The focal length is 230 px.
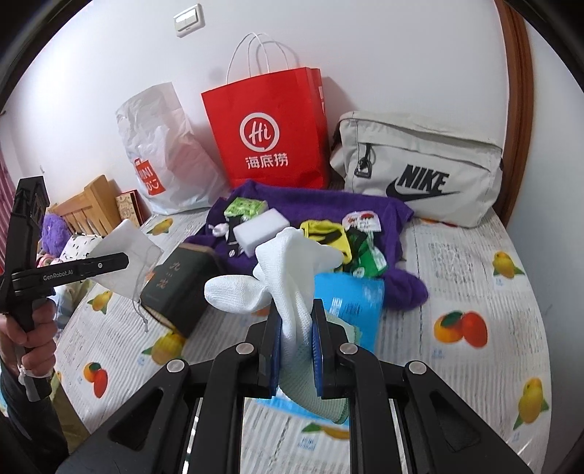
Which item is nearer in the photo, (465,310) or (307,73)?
(465,310)

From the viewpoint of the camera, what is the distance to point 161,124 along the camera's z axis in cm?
35.3

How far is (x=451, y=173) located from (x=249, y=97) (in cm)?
39.5

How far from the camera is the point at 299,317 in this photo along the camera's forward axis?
0.324 ft

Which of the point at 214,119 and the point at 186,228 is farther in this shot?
the point at 186,228

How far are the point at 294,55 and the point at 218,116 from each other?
222 millimetres

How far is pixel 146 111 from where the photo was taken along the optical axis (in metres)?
0.322

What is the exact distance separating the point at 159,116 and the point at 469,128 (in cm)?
70.0

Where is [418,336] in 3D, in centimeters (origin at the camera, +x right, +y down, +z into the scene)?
(14.3, 10.5, 22.2)

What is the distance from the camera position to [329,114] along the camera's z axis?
1.472 feet

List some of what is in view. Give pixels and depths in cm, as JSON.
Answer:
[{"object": "white glove", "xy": [288, 270], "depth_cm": 10.8}]

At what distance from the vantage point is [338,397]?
0.214 ft

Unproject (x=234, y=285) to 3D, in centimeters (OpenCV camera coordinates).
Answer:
(-3.4, 2.1, 11.8)

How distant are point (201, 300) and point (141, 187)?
0.420 meters

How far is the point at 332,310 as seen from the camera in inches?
8.12

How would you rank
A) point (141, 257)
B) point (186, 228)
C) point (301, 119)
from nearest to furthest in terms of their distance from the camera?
point (141, 257) → point (301, 119) → point (186, 228)

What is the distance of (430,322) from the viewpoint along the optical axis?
0.757ft

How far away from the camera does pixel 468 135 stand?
27.7cm
